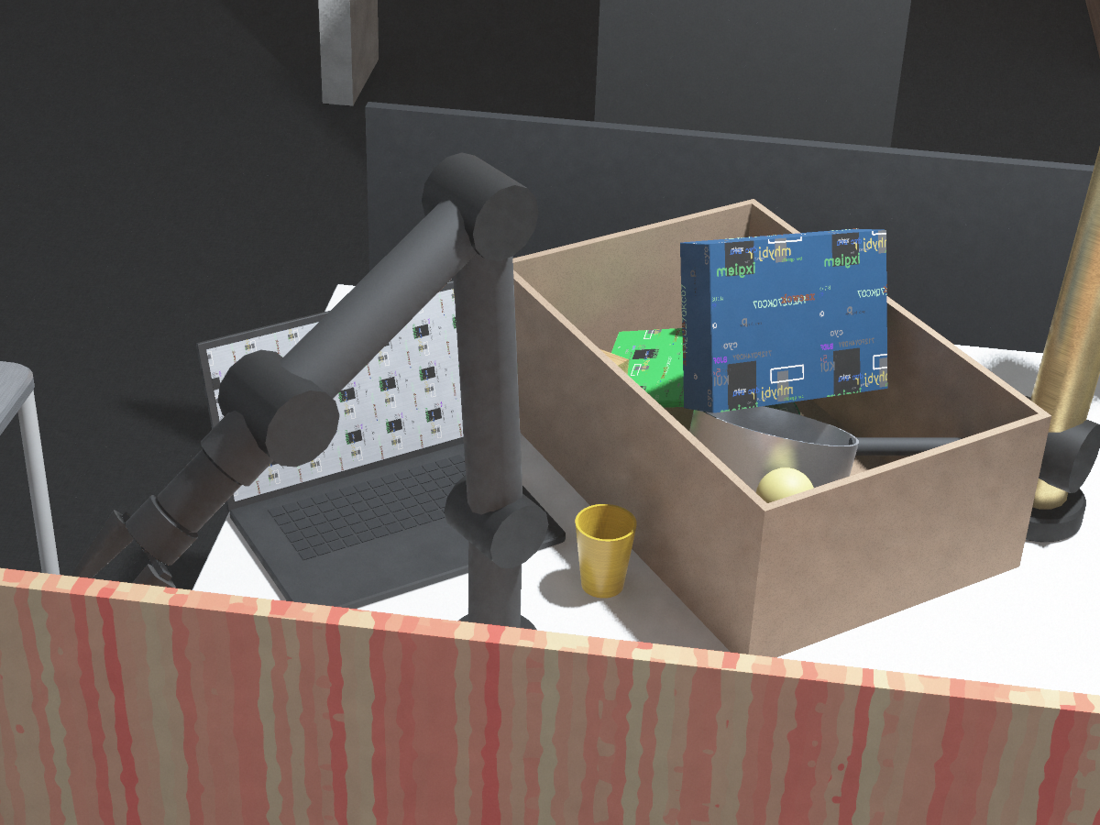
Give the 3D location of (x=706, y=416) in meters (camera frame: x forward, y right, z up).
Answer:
(2.233, 0.183, -0.005)

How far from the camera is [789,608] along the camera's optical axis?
212.2 cm

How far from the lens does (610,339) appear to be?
260.0 centimetres

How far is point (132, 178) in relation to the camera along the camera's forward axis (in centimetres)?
450.3

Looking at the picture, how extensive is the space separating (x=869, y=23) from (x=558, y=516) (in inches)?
55.07

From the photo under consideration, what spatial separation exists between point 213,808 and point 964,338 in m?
1.789

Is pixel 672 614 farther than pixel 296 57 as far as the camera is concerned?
No

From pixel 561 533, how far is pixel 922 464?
0.457 meters

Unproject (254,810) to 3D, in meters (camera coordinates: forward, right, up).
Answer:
(1.545, -0.239, -0.323)

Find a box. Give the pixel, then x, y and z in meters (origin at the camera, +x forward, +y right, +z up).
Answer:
(783, 318), at (2.256, 0.276, 0.111)

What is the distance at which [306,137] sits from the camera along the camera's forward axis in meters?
4.712

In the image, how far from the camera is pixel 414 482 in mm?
2393

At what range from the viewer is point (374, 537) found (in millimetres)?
2299

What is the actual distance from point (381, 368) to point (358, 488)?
15.3cm

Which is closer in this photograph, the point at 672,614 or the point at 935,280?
the point at 672,614

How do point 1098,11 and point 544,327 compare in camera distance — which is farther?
point 1098,11

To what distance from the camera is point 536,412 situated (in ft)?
8.056

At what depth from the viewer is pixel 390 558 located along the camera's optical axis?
2266 millimetres
